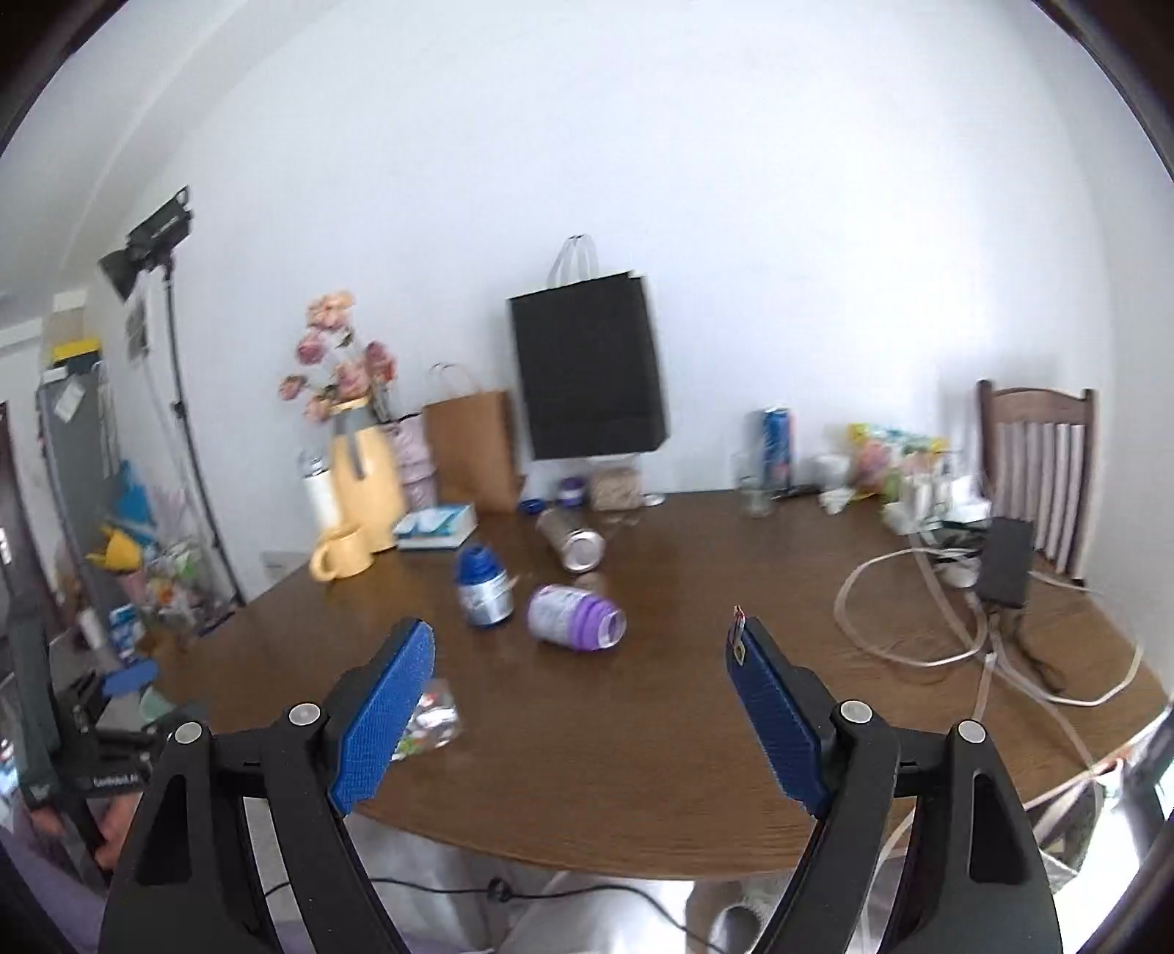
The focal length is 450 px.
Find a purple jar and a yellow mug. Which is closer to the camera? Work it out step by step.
Purple jar: pixel (572, 617), depth ≈ 46.2 cm
Yellow mug: pixel (344, 551), depth ≈ 73.9 cm
Compare the depths: 46.2 < 73.9
Closer to the camera: purple jar
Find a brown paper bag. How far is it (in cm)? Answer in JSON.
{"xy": [467, 428], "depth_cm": 95.2}
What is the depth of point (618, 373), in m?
0.767
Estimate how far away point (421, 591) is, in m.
0.670
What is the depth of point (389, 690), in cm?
8.5
